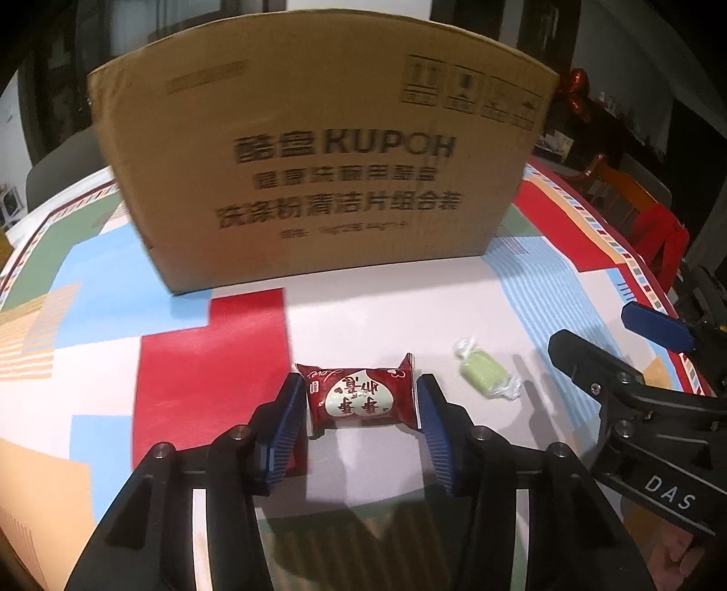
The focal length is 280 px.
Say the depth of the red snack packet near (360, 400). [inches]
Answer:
4.2 in
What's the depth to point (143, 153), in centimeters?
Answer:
7.9 cm
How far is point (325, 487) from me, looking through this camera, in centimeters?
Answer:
10.1 cm
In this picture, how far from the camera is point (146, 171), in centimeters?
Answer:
8.6 cm
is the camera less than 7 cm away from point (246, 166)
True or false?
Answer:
false
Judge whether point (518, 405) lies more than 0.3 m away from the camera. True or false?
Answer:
false
